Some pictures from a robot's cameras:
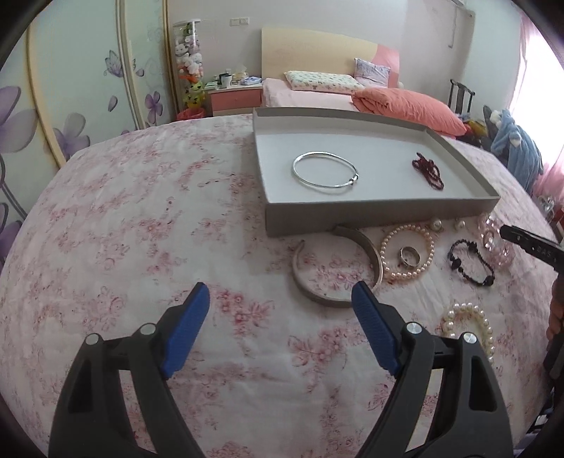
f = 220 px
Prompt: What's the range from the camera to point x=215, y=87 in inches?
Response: Around 60 inches.

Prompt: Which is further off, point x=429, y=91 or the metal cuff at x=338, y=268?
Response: Point x=429, y=91.

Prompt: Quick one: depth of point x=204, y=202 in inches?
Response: Around 8 inches.

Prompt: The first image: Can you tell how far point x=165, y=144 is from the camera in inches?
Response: Around 11 inches.

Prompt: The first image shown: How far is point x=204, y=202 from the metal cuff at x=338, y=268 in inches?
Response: Around 5 inches.

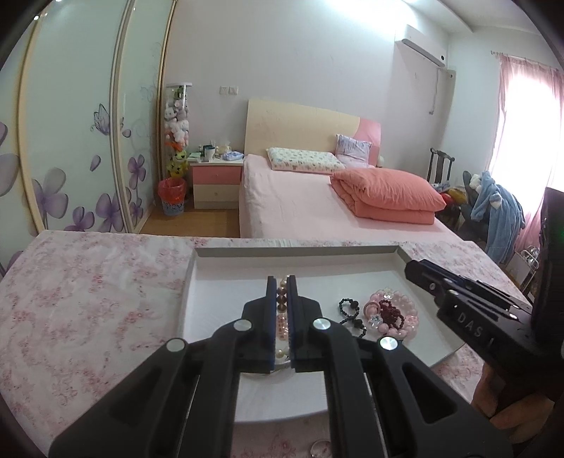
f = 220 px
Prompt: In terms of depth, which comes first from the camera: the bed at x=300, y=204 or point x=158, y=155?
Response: The bed at x=300, y=204.

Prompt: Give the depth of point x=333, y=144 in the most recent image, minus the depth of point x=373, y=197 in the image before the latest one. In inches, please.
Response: 75 inches.

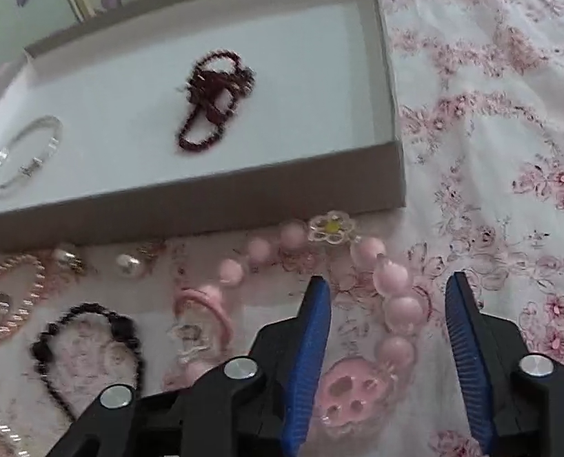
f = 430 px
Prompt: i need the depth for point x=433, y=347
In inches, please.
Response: Around 5 inches.

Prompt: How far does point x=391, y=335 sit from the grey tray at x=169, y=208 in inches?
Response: Around 4 inches.

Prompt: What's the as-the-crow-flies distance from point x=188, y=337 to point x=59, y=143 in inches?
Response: Around 8 inches.

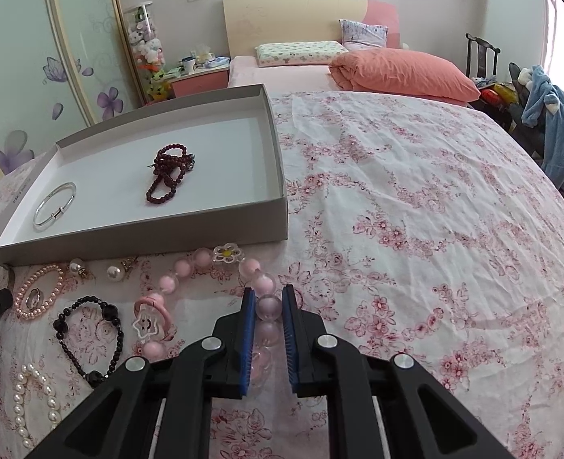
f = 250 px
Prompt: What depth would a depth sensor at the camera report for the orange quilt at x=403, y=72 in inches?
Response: Around 33 inches.

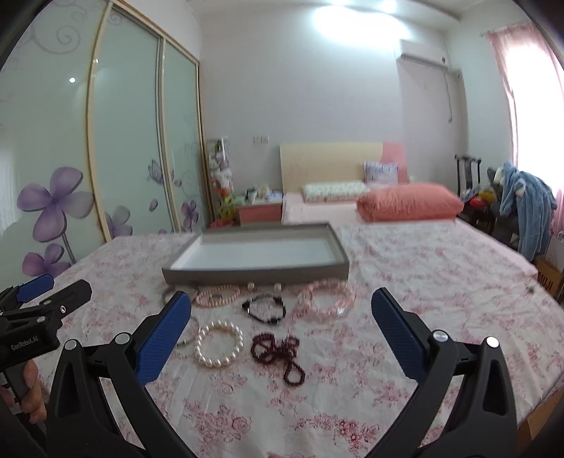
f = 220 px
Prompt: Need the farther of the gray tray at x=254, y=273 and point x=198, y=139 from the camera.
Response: Point x=198, y=139.

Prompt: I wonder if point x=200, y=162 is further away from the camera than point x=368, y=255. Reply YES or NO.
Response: YES.

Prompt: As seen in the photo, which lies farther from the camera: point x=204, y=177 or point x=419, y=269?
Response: Point x=204, y=177.

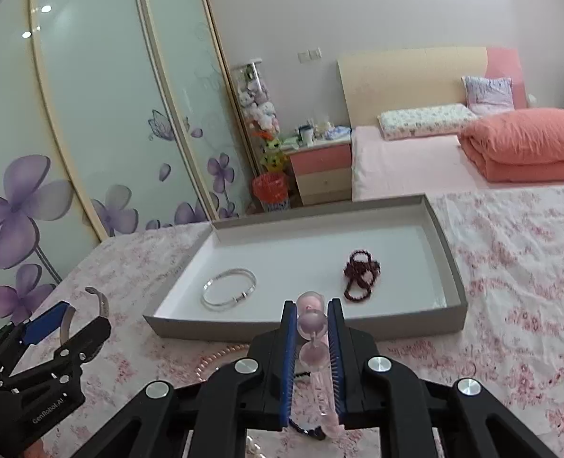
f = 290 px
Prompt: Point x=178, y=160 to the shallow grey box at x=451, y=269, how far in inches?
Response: Around 64 inches.

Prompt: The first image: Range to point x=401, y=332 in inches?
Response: Around 3 inches.

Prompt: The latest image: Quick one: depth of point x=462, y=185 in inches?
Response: Around 40 inches.

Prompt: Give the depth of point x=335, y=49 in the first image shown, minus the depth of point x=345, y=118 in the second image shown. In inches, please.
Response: -19 inches.

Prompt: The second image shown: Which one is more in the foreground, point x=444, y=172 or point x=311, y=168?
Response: Point x=311, y=168.

